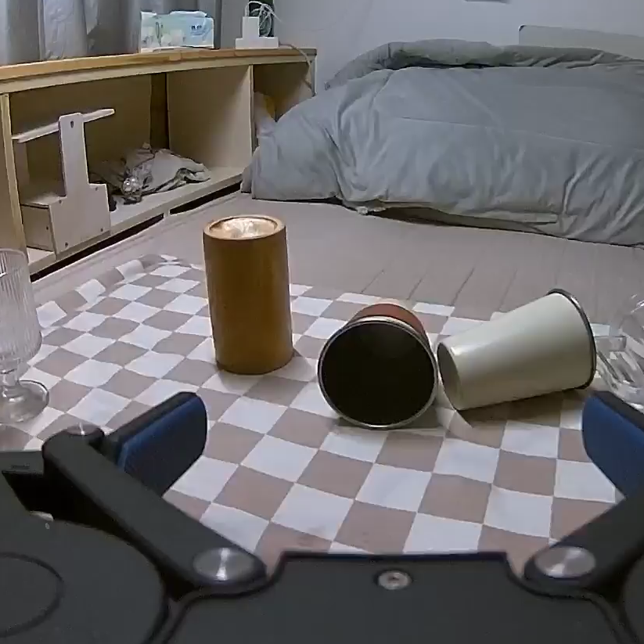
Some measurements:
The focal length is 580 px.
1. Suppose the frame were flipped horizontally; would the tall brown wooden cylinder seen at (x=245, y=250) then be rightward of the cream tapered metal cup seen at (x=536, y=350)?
yes
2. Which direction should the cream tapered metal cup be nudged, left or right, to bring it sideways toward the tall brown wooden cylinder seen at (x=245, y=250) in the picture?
left
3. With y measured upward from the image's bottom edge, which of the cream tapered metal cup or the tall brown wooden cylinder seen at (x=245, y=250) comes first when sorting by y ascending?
the cream tapered metal cup
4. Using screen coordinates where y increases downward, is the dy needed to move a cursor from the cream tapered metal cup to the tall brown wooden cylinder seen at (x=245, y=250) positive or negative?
negative
